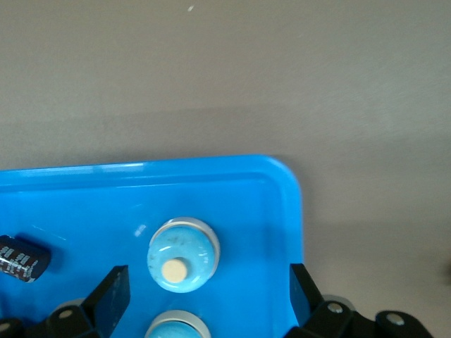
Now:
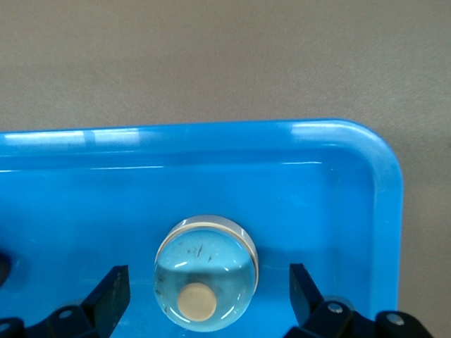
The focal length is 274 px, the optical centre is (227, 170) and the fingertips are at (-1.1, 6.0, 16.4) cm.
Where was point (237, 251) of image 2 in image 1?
[199, 237]
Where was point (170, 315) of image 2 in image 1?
[159, 281]
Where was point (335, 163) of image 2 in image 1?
[262, 180]
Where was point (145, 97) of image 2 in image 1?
[140, 139]
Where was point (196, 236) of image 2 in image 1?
[174, 230]
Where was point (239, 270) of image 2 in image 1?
[201, 249]
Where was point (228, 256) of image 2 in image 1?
[194, 241]
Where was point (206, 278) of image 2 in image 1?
[180, 256]
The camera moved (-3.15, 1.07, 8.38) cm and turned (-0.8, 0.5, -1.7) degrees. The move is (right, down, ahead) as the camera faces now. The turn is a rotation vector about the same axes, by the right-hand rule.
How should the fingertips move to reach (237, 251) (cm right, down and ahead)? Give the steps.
Same point in image 1: (199, 237)
Lens distortion: small
With the camera's turn undone = (199, 237) rotated by (0.8, -0.5, 1.7) degrees = (195, 232)
Parallax in x = 195 - 237 = -42 px
Pixels from centre = 195 - 227 = -32 px
Depth = (focal length · move right - pixels from centre · move ahead) / parallax = (274 · (-3.15) - (-32) · 8.38) / (-42) = (-863.1 - (-268.16)) / (-42) = -594.94 / (-42) = 14.2 cm
Right of the camera = (x - centre x) · depth / focal length = (237 - 227) · 14.2 / 274 = 0.5 cm
Down from the camera = (y - centre y) · depth / focal length = (251 - 170) · 14.2 / 274 = 4.2 cm
Offset = (right, down, depth) - fingertips = (0.5, 4.2, 14.2) - (-1.1, 6.0, 16.4) = (1.6, -1.8, -2.2) cm
Is that point where the fingertips would close? no
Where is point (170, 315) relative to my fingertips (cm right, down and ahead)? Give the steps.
Same point in image 1: (159, 281)
Lens distortion: small
With the camera's turn undone = (159, 281) rotated by (0.8, -0.5, 1.7) degrees = (154, 275)
Parallax in y = 275 - 315 = -40 px
Pixels from centre = 275 - 170 = 105 px
Depth = (focal length · move down - pixels from centre · move ahead) / parallax = (274 · 1.07 - 105 · 8.38) / (-40) = (293.18 - 879.9) / (-40) = -586.72 / (-40) = 14.7 cm
Right of the camera = (x - centre x) · depth / focal length = (170 - 227) · 14.7 / 274 = -3.1 cm
Down from the camera = (y - centre y) · depth / focal length = (315 - 170) · 14.7 / 274 = 7.8 cm
Offset = (right, down, depth) - fingertips = (-3.1, 7.8, 14.7) - (-1.1, 6.0, 16.4) = (-2.0, 1.8, -1.7) cm
Is that point where the fingertips would close? maybe
